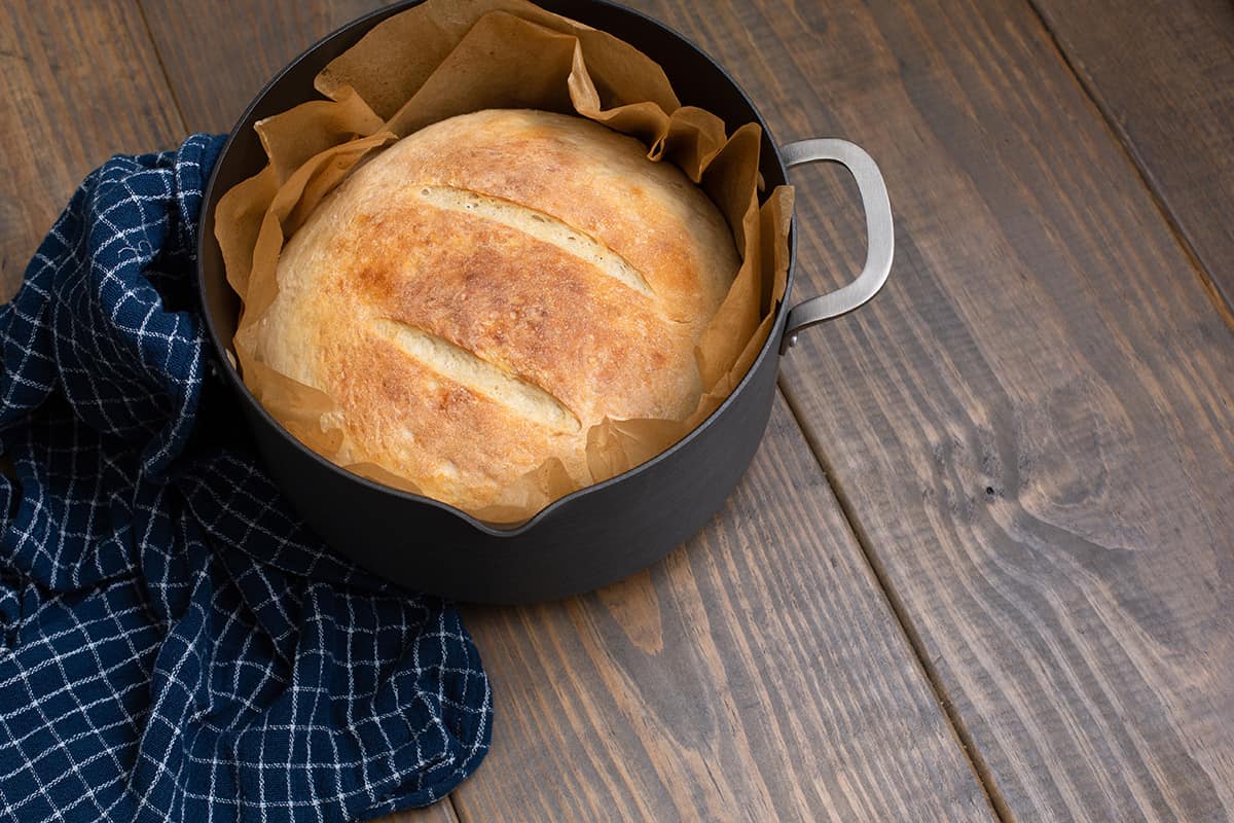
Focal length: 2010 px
measured distance pixel <875, 19> to the round bread loaf at <499, 298>	33.6 centimetres
distance camera to the round bread loaf at <499, 298>	84.8 centimetres
depth to the pot handle at <871, 227>	83.8 centimetres
estimated depth of pixel <1152, 320>	100.5 centimetres
lens-to-pixel <875, 19> distance	107.4 centimetres
